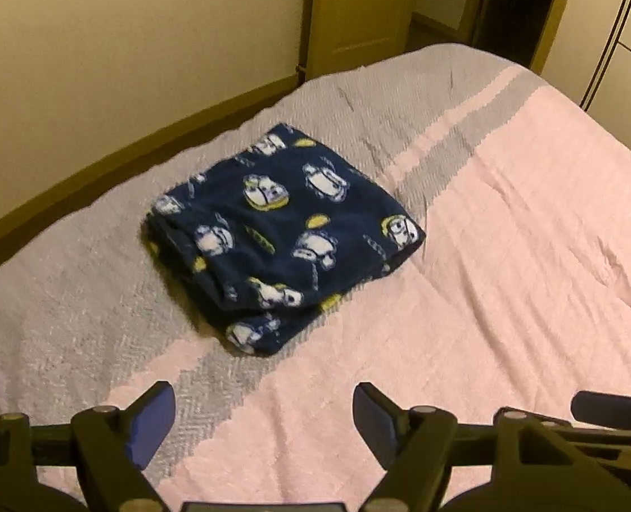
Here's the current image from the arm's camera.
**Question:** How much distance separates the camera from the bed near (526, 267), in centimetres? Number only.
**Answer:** 60.6

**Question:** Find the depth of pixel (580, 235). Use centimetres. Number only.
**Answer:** 67.5

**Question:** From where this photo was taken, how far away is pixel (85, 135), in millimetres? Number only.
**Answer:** 1309

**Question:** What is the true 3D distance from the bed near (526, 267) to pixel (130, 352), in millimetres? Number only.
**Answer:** 579

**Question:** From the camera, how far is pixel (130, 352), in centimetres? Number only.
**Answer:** 39.7

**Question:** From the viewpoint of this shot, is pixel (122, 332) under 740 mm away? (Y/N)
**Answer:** Y.

